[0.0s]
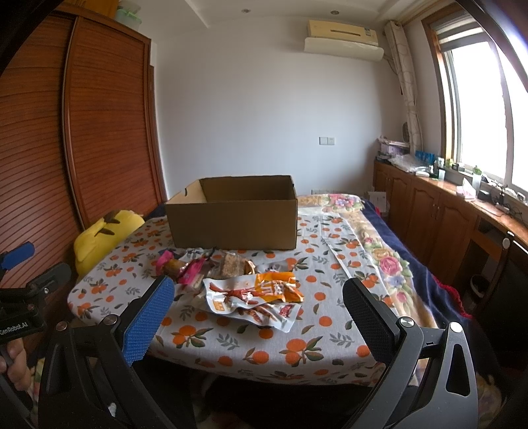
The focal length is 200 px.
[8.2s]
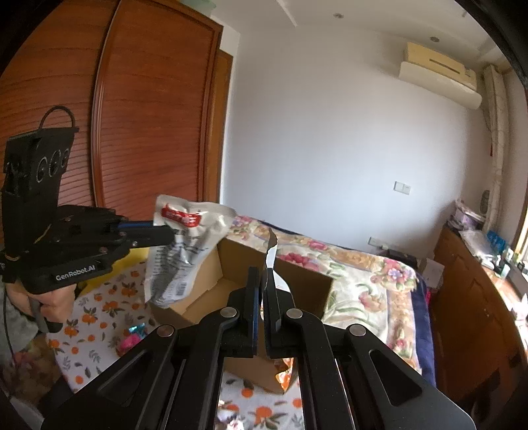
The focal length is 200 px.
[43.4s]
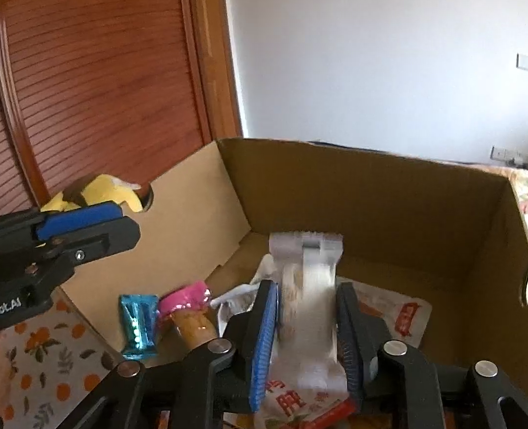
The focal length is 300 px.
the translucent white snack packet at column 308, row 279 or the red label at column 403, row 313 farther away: The red label.
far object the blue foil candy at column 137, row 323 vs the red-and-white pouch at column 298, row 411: The blue foil candy.
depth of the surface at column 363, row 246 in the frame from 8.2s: 189 centimetres.
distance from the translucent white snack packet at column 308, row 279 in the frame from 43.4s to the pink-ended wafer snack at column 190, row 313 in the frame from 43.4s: 16 centimetres.
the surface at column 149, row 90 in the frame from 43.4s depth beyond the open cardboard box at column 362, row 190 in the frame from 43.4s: 62 centimetres.
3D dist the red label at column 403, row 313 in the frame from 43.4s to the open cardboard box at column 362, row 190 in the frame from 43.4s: 12 centimetres.
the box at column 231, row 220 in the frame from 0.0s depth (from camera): 44 centimetres.
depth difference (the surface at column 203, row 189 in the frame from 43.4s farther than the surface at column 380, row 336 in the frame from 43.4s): 24 centimetres.
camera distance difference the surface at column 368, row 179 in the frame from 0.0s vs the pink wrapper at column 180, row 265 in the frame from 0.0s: 175 centimetres.
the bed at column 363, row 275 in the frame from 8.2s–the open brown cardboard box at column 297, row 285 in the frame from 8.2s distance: 79 centimetres.
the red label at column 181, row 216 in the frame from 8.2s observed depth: 17 centimetres.
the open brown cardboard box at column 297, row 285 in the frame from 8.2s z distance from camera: 43 centimetres.
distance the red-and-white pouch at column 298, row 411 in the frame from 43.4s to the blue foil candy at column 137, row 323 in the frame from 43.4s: 15 centimetres.
